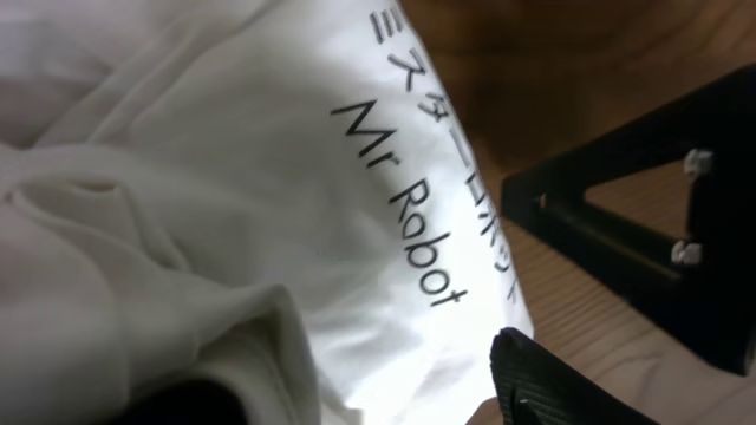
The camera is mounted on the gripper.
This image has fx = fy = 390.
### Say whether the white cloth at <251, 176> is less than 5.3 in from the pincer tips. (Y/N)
Y

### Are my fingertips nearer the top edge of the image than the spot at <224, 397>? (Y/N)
Y

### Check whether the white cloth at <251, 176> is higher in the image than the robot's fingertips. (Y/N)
Y

